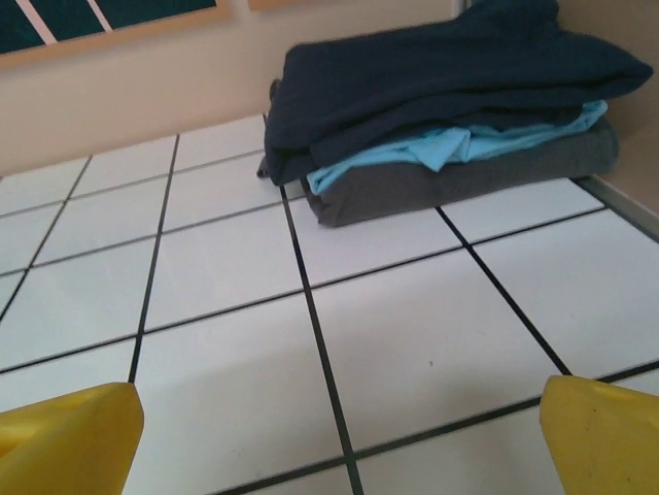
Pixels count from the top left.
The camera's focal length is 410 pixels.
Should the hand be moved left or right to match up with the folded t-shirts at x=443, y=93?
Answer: Right
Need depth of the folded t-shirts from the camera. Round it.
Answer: 25 centimetres
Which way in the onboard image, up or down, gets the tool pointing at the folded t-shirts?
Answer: Up
